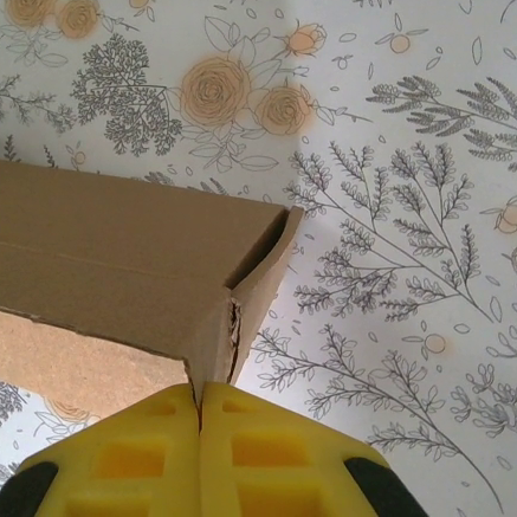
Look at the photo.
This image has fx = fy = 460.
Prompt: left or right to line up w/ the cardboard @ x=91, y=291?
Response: left

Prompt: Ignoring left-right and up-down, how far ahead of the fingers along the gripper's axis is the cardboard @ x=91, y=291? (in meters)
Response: 0.026

